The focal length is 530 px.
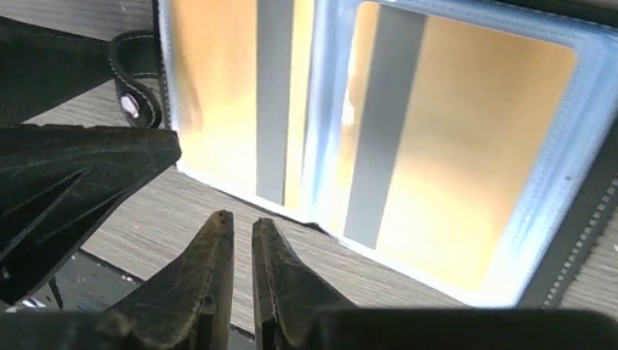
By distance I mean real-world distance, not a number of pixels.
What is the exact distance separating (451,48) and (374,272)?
0.339 ft

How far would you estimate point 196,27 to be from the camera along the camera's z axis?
0.175 metres

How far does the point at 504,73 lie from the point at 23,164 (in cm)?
12.8

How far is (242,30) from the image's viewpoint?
0.167 m

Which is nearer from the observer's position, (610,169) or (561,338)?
(561,338)

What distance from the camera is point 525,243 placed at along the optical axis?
15.8cm

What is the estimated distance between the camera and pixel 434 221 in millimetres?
170

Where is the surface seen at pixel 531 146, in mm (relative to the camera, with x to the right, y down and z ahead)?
(56, -7, 141)

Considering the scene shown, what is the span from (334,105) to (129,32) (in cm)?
8.7

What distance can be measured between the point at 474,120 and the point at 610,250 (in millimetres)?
56

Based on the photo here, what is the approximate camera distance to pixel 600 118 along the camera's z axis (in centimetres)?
13.0

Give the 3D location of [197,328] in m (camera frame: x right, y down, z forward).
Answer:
(-0.015, 0.021, 0.071)

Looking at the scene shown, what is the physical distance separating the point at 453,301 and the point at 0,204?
0.158m

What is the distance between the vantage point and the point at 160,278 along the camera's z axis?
94 millimetres

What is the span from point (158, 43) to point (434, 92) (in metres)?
0.102

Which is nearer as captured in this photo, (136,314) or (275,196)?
(136,314)

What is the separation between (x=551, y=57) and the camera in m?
0.127

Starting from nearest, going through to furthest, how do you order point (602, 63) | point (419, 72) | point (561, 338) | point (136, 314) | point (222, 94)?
point (561, 338) < point (136, 314) < point (602, 63) < point (419, 72) < point (222, 94)

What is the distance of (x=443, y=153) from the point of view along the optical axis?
15.5cm

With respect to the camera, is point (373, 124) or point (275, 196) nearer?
point (373, 124)

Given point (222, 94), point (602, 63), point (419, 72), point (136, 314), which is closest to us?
point (136, 314)

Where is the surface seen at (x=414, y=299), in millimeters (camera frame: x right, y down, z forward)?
(40, 48, 209)

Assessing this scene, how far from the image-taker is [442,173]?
0.521ft
